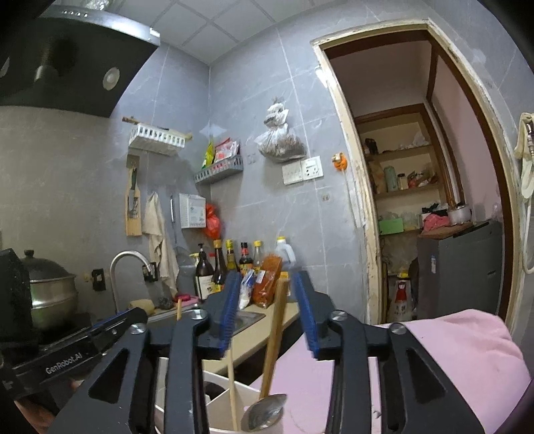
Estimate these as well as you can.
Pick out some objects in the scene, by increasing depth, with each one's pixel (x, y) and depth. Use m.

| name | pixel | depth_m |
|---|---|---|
| white plastic basket | [144, 137] | 0.668 |
| wooden cutting board | [132, 218] | 0.706 |
| chrome faucet | [153, 275] | 0.722 |
| brown plastic food bag | [264, 290] | 0.732 |
| beige cloth towel | [161, 251] | 0.758 |
| white plastic jug | [283, 249] | 0.782 |
| white plastic basket | [192, 207] | 0.908 |
| brown plastic food bag | [377, 172] | 1.758 |

